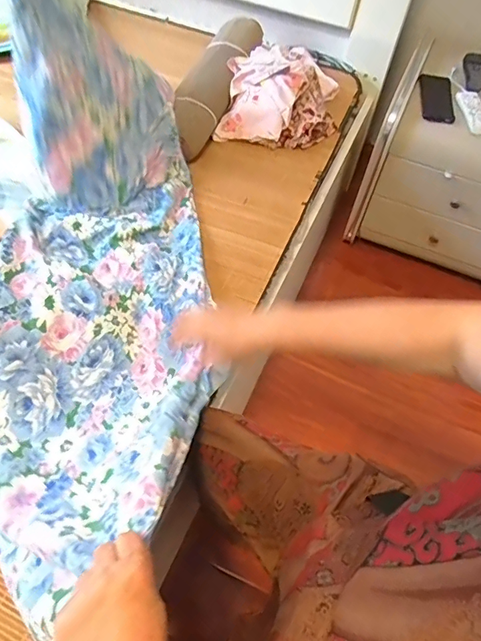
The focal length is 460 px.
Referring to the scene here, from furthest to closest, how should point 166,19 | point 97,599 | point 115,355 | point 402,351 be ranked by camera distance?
point 166,19 → point 115,355 → point 402,351 → point 97,599

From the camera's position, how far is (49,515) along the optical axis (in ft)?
1.656

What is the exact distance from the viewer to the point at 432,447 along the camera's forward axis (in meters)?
1.121

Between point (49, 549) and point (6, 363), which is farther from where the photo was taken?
point (6, 363)

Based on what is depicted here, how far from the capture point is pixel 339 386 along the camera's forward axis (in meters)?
1.153

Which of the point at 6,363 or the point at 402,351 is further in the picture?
the point at 6,363

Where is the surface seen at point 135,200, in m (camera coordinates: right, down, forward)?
(-0.217, -0.249, 0.951)

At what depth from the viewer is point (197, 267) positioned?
83.6 cm

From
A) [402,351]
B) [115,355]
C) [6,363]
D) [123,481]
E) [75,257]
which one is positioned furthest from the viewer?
[75,257]

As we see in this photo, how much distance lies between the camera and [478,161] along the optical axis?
43.43 inches

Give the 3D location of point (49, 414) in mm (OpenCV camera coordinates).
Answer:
(-272, 134, 654)

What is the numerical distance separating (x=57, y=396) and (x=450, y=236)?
1095 millimetres

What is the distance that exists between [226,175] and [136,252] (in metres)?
0.313

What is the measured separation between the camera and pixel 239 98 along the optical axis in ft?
3.606

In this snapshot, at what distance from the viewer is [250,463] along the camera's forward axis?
0.594 metres

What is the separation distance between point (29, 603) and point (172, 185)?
770mm

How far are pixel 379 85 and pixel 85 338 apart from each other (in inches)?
42.42

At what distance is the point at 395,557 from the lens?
290mm

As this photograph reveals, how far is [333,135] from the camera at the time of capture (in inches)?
44.32

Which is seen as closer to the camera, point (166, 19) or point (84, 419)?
point (84, 419)

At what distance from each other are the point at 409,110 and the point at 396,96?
7.2 cm

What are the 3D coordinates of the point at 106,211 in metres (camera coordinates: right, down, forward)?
(-0.269, -0.218, 0.918)

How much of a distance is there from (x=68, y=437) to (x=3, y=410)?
3.89 inches
